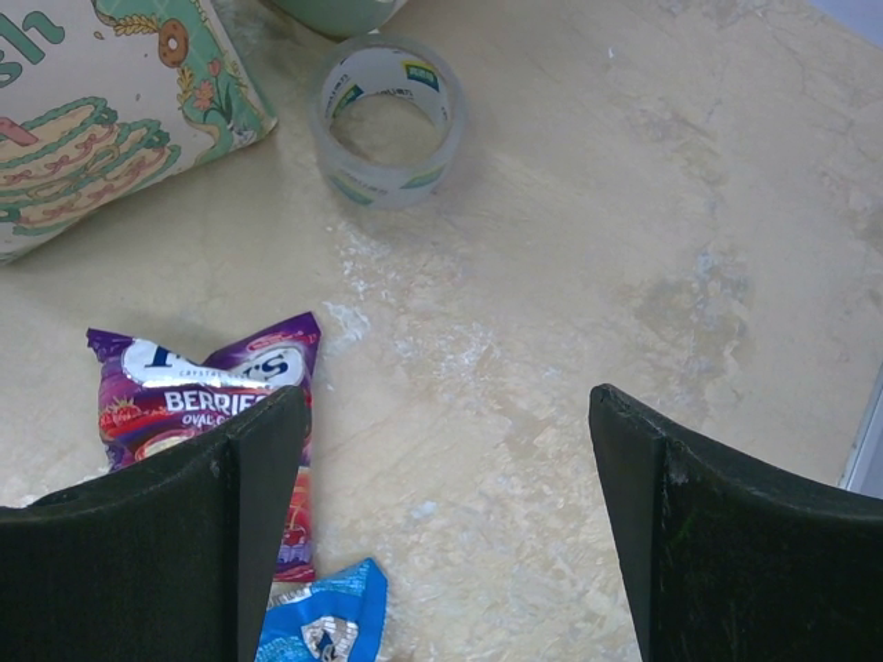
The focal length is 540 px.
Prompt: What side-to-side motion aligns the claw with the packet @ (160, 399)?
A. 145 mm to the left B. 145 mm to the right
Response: A

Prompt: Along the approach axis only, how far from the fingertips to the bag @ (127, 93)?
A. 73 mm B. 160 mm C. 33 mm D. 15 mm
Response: B

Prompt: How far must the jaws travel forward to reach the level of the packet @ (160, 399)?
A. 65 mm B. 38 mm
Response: A

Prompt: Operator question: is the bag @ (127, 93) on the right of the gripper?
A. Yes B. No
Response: B

